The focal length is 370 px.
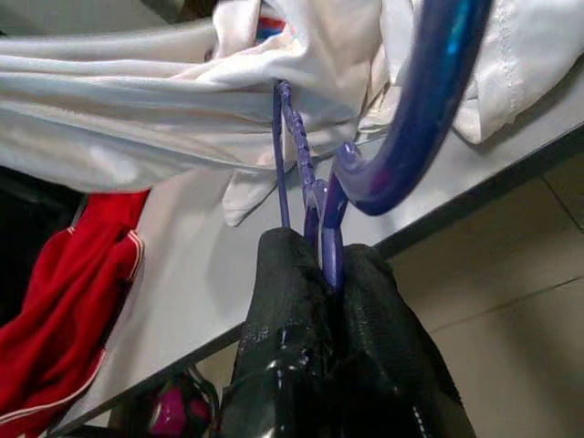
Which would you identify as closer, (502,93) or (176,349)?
(502,93)

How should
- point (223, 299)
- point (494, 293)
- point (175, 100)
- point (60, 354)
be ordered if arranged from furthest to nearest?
point (494, 293), point (60, 354), point (223, 299), point (175, 100)

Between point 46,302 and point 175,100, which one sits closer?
point 175,100

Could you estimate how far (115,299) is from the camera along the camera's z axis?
0.48 m

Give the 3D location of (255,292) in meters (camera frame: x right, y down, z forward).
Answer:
(-0.007, 0.014, 0.070)

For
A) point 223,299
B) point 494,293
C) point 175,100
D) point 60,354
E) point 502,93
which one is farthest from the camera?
point 494,293

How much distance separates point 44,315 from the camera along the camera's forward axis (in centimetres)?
47.6

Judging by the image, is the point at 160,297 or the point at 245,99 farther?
the point at 160,297

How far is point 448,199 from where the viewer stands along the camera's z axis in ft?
0.52

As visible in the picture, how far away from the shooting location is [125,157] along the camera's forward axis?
0.25m

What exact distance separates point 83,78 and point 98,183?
0.09 metres

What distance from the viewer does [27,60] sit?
0.660 feet

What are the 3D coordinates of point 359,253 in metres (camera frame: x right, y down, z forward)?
(0.014, 0.007, 0.080)

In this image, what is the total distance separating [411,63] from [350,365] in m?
0.05

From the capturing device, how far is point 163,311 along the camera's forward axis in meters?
0.34

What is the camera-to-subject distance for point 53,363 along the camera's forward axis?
1.489 feet

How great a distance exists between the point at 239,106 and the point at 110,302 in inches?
14.55

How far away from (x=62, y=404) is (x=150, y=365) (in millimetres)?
210

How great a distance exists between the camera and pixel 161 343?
318 millimetres

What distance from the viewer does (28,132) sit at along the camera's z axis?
0.23 meters

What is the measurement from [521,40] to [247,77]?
0.12m

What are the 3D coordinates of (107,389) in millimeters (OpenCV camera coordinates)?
(-193, 174, 381)

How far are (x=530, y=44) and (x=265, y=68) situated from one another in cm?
11.6
